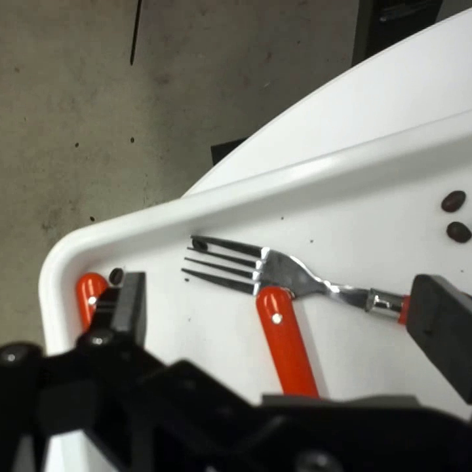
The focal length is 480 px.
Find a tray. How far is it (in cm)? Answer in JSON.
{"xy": [211, 328], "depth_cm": 25.6}
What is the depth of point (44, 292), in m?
0.255
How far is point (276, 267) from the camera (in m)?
0.249
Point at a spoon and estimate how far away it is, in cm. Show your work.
Position in the image: (288, 347)
Opposite edges: (268, 348), (302, 339)
Span in pixels = √((302 - 268)² + (348 - 339)²) = 35 px
Actual span ≈ 1.7 cm
Distance = focal length × actual span / span in pixels = 480 × 1.7 / 35 = 23.3 cm
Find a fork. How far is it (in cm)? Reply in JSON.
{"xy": [302, 275], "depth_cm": 24.6}
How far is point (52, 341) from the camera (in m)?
0.248
